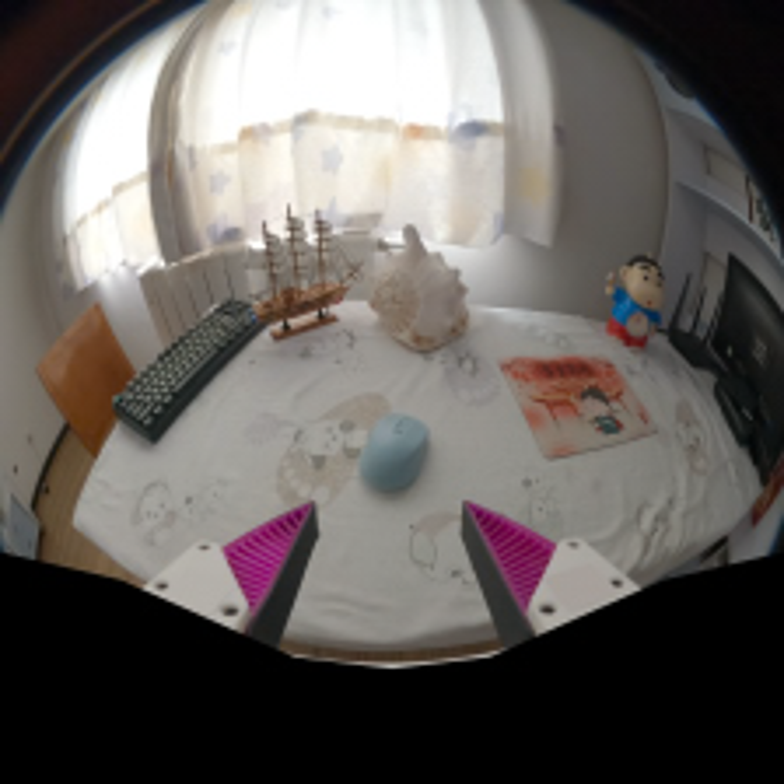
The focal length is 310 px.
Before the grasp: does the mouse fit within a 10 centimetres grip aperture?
yep
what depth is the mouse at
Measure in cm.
30.5
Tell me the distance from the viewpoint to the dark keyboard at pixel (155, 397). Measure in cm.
34.5
